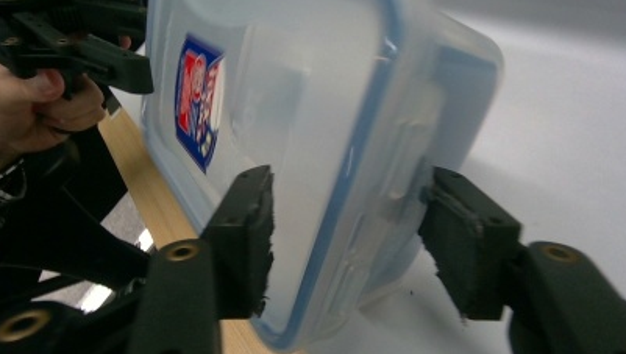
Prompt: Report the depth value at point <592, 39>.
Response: approximately 16.4 centimetres

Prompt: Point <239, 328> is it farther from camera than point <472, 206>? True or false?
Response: true

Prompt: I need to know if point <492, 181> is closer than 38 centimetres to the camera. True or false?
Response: true

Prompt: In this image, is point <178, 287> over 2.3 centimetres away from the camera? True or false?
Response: true

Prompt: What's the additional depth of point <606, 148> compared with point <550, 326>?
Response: approximately 8.8 centimetres

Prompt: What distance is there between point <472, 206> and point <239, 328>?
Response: approximately 16.1 centimetres

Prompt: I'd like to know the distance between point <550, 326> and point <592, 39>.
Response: approximately 17.6 centimetres

